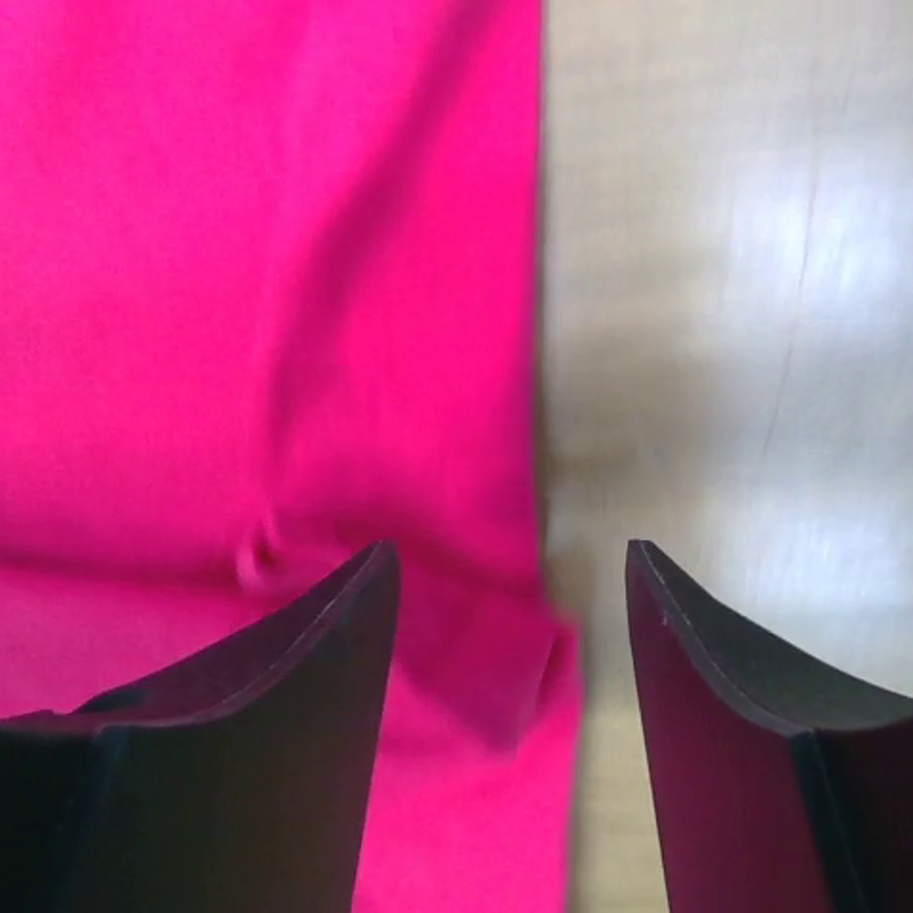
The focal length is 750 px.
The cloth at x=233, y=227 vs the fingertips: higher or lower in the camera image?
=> Higher
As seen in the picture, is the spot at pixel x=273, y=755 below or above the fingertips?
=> Below
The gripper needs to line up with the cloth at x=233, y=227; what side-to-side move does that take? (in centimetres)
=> Left by 6.5 cm
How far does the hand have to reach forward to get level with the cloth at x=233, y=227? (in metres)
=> About 0.073 m
